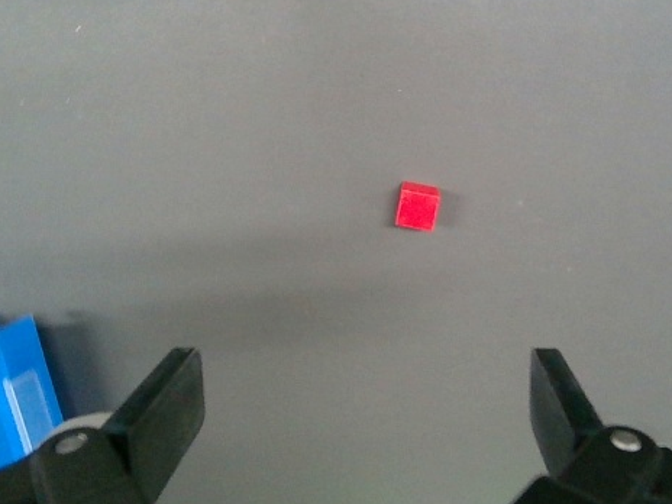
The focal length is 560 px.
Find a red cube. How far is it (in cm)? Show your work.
Position in the image: (419, 202)
Opposite edges: (414, 229), (422, 185)
Size in pixels = sqrt((422 - 414)^2 + (229 - 185)^2) = 45 px
Actual size ≈ 4.3 cm
Depth = focal length * actual size / size in pixels = 560 * 4.3 / 45 = 53.5 cm
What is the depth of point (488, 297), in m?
0.573
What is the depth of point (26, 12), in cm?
52.9
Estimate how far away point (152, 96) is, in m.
0.541
